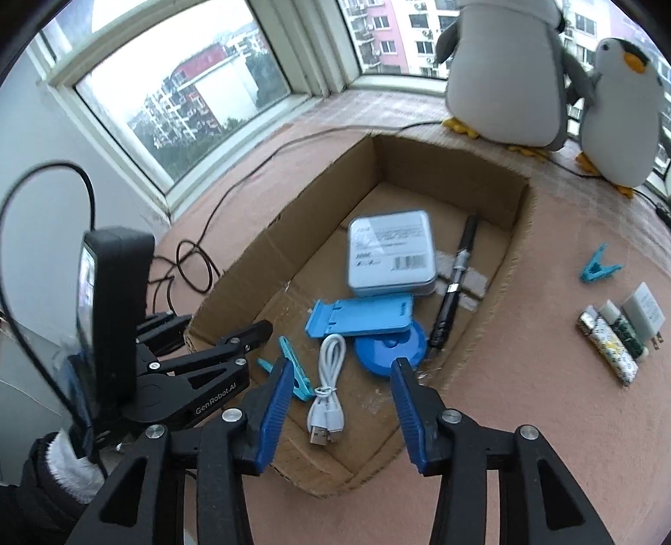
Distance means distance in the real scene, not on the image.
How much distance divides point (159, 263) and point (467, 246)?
0.414 meters

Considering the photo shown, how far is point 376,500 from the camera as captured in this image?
136 mm

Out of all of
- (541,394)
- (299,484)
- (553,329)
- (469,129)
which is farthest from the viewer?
(469,129)

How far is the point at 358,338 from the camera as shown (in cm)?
18.5

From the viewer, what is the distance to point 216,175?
432 millimetres

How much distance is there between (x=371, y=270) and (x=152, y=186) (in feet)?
1.374

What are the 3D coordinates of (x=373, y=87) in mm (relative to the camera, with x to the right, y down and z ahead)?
(75, -388, 460)

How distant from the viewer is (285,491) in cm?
15.4

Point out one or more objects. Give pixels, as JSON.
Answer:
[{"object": "corrugated cardboard box", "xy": [478, 298]}]

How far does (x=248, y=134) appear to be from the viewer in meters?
0.455

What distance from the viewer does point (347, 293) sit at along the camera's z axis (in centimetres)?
22.6

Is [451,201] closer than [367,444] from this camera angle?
No

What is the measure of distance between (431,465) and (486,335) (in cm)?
14.8

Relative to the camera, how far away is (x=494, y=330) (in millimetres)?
176

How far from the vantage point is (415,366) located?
0.165 metres

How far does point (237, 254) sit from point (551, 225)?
0.347m

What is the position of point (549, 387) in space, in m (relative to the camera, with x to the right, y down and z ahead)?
(0.159, 0.081, 0.138)

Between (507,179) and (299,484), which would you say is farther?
(507,179)
